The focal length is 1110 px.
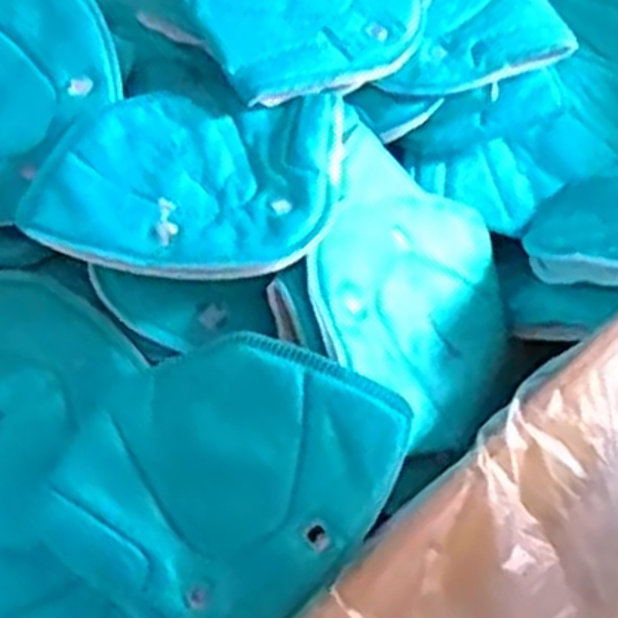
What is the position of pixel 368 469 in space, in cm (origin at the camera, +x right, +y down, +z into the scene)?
(2.1, 5.7, 39.9)

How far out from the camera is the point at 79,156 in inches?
17.36

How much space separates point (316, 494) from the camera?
0.397 metres

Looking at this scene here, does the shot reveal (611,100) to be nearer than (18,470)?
No

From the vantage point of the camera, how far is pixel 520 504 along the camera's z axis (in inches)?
15.95

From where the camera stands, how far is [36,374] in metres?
0.416

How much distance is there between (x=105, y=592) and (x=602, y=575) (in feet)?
0.601

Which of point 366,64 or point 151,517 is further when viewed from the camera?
point 366,64

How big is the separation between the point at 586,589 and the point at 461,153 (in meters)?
0.205

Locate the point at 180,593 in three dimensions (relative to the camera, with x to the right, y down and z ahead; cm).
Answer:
(-4.6, 10.2, 39.7)

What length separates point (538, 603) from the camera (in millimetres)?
399

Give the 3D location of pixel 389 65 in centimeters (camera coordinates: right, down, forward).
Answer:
(3.5, -10.7, 48.8)

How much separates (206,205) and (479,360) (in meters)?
0.131

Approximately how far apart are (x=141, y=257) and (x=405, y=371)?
0.111 metres

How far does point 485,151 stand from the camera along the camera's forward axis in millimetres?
521

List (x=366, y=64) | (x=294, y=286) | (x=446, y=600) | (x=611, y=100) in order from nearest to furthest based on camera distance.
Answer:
(x=446, y=600) → (x=294, y=286) → (x=366, y=64) → (x=611, y=100)

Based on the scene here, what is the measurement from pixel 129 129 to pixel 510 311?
18.3cm

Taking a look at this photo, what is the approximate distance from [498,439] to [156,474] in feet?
0.414

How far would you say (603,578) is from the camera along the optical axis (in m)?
0.419

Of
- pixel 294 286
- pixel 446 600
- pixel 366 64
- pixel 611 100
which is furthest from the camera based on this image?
pixel 611 100

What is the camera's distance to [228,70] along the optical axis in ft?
1.541

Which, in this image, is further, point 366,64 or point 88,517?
point 366,64

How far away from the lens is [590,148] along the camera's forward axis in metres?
0.544
